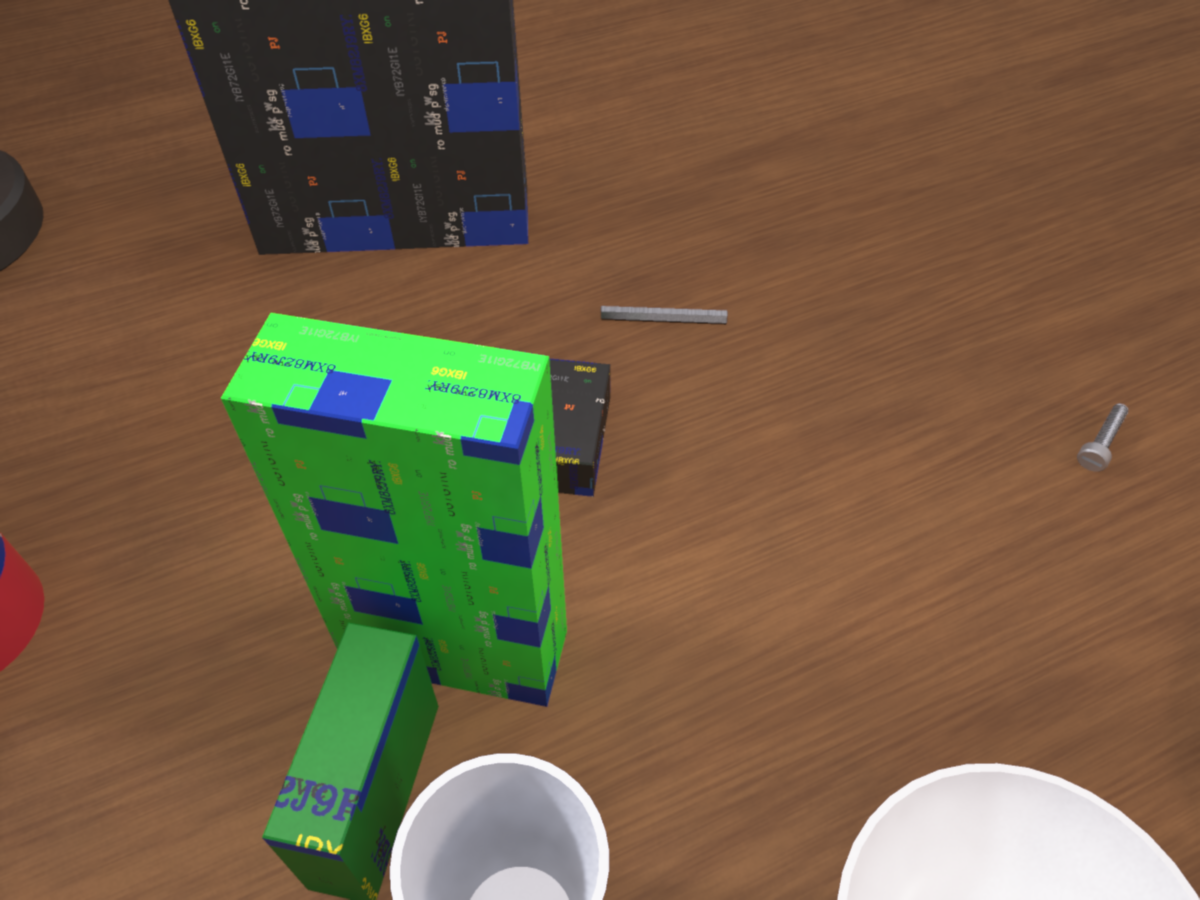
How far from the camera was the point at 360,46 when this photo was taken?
0.528 meters

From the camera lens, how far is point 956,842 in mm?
402

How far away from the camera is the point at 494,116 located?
56.5 centimetres

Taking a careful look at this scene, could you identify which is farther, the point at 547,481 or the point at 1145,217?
the point at 1145,217

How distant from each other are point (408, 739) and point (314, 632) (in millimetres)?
91

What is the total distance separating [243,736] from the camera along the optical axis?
1.451ft

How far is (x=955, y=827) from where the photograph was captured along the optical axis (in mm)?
402

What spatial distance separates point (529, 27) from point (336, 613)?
1.818 ft

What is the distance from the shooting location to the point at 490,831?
0.377 meters

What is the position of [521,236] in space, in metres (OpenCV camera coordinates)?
(-0.049, -0.134, 0.633)

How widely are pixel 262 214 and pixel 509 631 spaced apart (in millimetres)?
344

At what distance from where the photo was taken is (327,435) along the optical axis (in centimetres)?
31.7

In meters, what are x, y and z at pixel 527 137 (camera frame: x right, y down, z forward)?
(-0.051, -0.219, 0.709)

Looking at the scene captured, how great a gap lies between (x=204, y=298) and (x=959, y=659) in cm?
47.0

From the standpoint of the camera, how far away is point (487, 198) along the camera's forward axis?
609mm

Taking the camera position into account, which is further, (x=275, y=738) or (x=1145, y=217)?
(x=1145, y=217)

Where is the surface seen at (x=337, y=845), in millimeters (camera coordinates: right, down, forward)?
(-90, 136, 346)

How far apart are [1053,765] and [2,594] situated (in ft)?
1.526

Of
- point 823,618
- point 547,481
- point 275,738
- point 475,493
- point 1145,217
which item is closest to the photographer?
point 475,493

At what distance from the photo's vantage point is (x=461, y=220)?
24.45 inches

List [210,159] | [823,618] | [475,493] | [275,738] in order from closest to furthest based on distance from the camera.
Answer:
[475,493] → [275,738] → [823,618] → [210,159]

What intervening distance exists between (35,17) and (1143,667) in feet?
2.958
